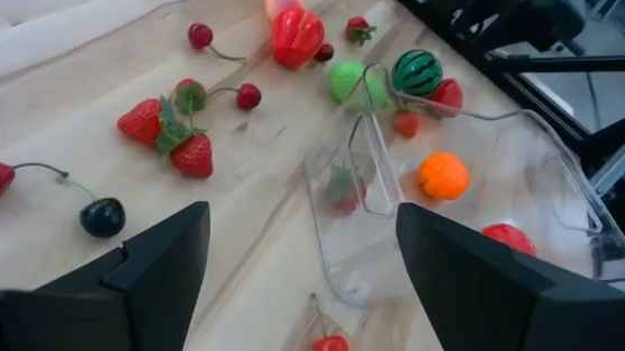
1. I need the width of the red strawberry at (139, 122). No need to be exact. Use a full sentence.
The width across the red strawberry at (139, 122) works out to 3 cm.
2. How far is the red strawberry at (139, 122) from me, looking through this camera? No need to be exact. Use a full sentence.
Measured from the camera, the red strawberry at (139, 122) is 26 cm away.
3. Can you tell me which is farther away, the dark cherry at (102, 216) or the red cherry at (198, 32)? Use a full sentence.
Of the dark cherry at (102, 216) and the red cherry at (198, 32), the more distant from the viewpoint is the red cherry.
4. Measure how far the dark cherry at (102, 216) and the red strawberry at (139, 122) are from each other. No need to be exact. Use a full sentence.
Taking depth into account, the dark cherry at (102, 216) and the red strawberry at (139, 122) are 7 cm apart.
